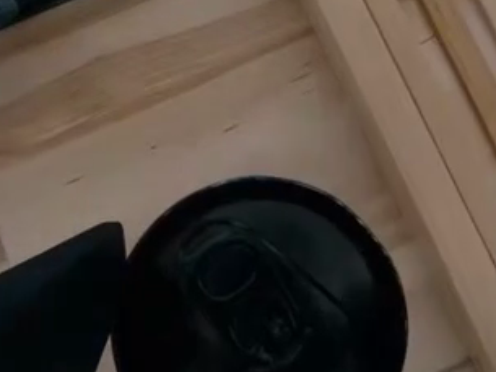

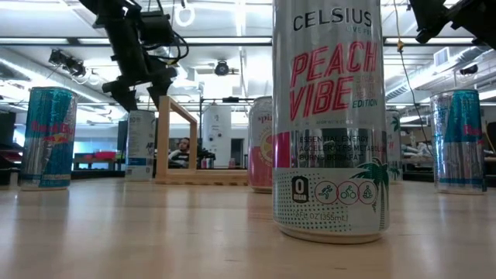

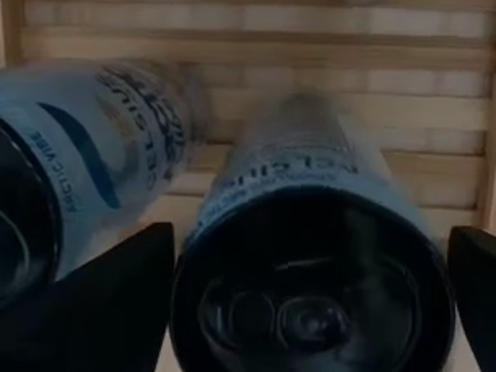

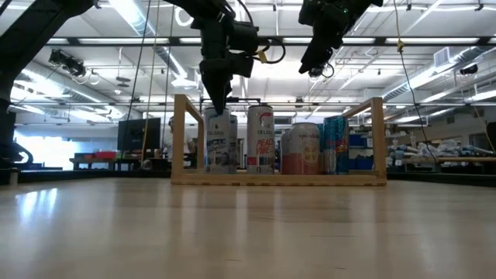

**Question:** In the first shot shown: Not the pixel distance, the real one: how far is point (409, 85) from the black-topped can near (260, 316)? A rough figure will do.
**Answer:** 19 cm.

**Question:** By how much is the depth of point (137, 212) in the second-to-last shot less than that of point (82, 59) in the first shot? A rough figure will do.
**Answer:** 11 cm.

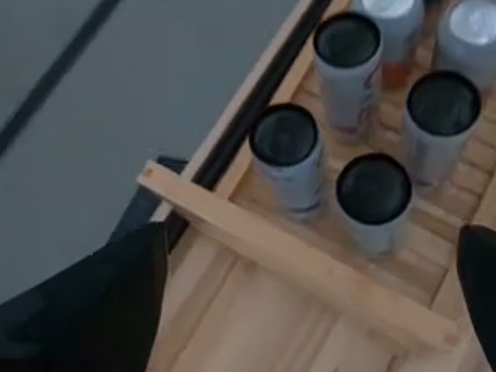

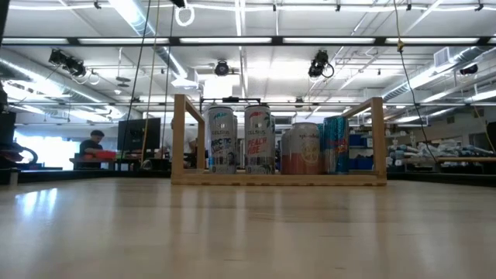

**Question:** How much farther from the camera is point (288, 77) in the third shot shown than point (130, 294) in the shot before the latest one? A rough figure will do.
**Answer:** 16 cm.

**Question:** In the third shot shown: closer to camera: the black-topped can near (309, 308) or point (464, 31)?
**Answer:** The black-topped can near (309, 308).

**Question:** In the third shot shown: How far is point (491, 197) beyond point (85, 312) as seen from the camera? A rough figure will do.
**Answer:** 17 cm.

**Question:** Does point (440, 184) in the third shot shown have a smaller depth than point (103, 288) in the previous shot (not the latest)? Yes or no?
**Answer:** No.

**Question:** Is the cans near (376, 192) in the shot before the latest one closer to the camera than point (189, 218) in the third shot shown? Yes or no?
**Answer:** No.

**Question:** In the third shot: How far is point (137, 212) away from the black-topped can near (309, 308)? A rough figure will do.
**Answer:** 7 cm.

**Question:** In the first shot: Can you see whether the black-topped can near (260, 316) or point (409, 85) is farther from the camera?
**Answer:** Point (409, 85).

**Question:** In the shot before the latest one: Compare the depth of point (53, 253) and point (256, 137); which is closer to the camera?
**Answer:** Point (256, 137).

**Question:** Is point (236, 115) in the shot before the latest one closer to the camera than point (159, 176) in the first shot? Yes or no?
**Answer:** No.

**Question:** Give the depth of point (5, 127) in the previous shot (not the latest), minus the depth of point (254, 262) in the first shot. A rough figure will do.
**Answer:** 155 cm.

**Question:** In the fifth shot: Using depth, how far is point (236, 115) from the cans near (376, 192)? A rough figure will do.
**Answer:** 25 cm.

